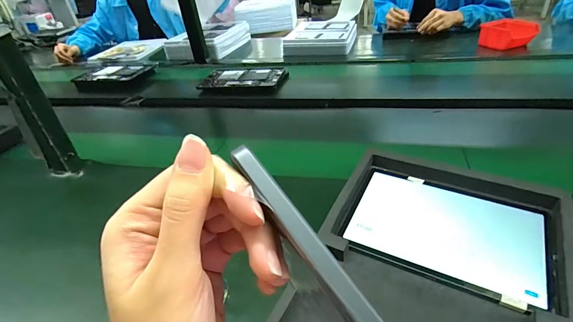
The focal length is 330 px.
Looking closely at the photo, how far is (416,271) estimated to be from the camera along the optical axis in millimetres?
411

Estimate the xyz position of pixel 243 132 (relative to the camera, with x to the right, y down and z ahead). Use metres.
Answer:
(-0.180, -0.118, 1.367)

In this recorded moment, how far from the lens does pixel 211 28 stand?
1.531 meters

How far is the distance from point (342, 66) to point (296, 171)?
1.523ft

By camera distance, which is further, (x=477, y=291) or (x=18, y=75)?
(x=18, y=75)

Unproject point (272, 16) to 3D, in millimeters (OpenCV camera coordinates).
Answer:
(-86, -888, 2000)

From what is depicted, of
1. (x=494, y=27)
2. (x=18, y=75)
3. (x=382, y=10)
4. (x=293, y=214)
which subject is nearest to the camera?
(x=293, y=214)

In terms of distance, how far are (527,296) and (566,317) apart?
0.128 feet

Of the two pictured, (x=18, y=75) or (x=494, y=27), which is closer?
(x=18, y=75)

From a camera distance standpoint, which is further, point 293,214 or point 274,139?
point 274,139

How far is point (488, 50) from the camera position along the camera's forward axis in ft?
3.715

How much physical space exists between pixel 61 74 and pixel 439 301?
6.460ft

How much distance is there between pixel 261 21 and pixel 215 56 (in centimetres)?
82.1

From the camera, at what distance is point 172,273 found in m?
0.121

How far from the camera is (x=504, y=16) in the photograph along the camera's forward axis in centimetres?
136.2

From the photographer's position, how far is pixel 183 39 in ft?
4.717

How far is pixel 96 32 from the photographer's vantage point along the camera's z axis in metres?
1.775

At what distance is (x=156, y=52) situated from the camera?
154.8cm

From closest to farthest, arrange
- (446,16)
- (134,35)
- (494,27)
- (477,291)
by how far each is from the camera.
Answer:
(477,291)
(494,27)
(446,16)
(134,35)

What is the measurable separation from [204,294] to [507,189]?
1.669 feet

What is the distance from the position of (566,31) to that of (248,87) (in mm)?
1475

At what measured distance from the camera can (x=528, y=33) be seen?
114.2 cm

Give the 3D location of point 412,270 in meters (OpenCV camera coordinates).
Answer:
(0.160, 0.139, 0.413)
